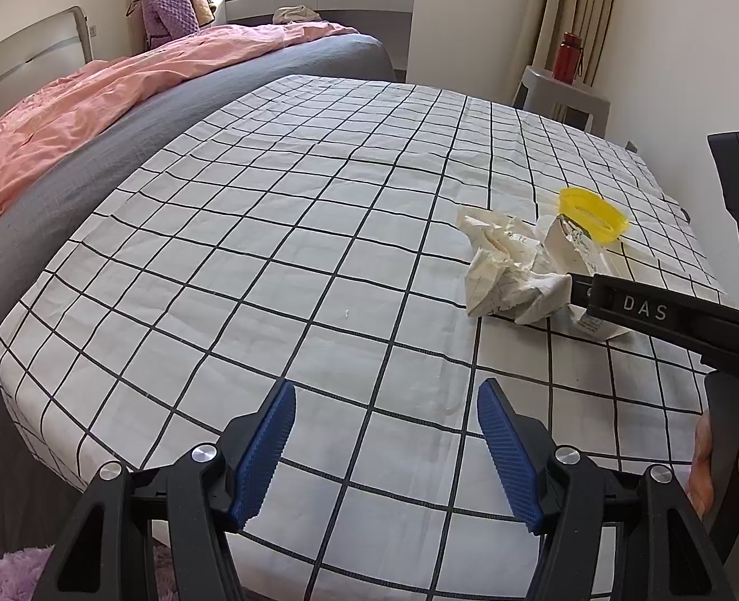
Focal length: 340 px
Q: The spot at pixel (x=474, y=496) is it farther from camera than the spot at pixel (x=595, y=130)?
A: no
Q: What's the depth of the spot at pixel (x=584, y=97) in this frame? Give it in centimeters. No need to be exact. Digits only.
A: 77
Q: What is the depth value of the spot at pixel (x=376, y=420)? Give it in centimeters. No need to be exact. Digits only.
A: 15
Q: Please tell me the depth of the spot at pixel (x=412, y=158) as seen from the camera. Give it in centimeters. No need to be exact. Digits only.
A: 32
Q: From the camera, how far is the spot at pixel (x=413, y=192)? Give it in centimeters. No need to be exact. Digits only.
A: 28
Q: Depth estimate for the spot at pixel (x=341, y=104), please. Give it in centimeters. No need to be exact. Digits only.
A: 45
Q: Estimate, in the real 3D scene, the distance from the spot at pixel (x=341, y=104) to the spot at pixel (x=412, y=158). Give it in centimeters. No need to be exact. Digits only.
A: 21
